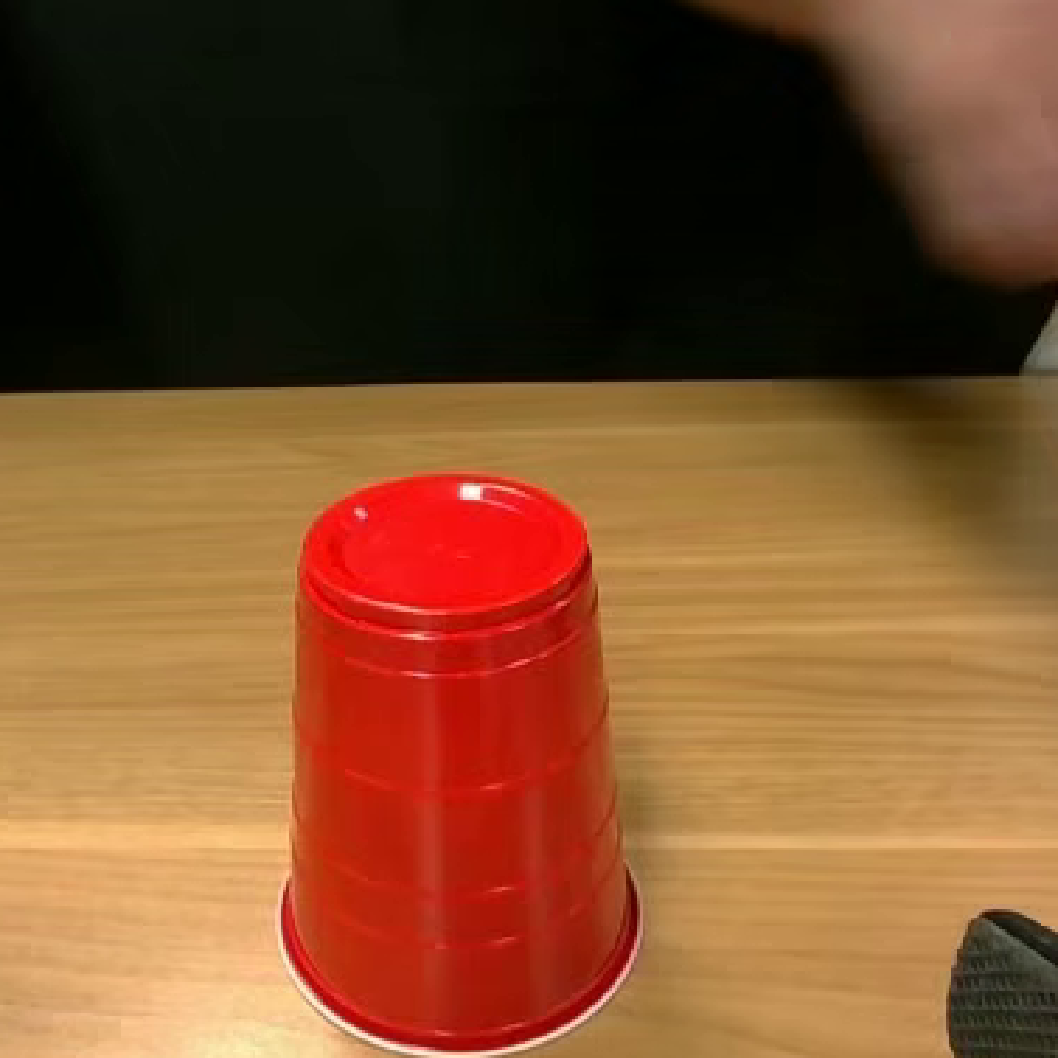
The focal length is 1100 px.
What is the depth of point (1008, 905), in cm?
28.7
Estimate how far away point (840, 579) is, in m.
0.425
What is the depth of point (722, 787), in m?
0.329
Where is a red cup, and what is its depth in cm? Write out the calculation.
Location: (458, 899)
Edge pixels: (460, 478), (460, 1056)
Apparent span = 1056 − 478 = 578 px
Actual span ≈ 13.5 cm
Distance = focal length × actual span ÷ apparent span = 1100 × 13.5 ÷ 578 = 25.7 cm
